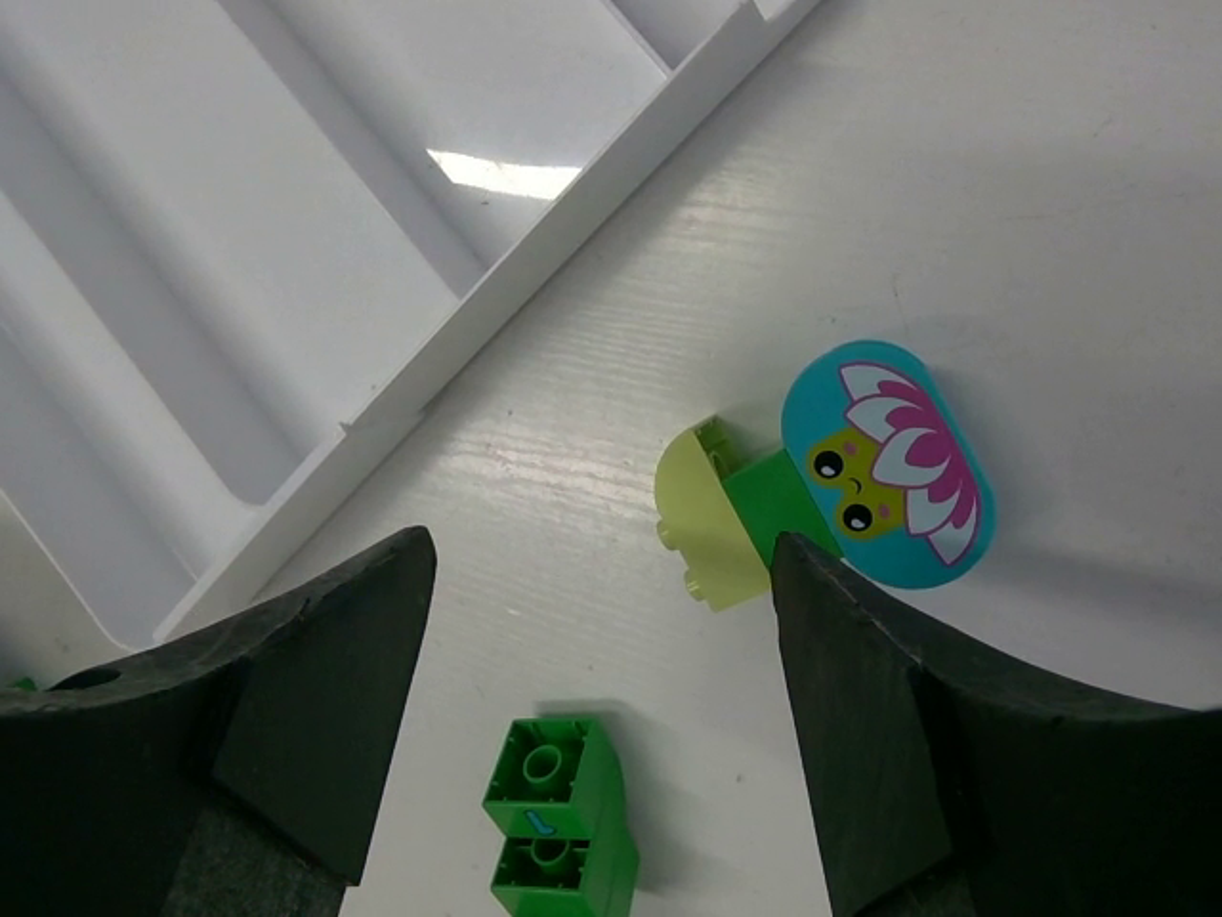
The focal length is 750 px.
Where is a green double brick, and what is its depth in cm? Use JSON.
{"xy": [554, 814], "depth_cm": 22.5}
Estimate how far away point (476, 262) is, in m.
0.23
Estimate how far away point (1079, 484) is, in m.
0.20
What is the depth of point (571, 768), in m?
0.24
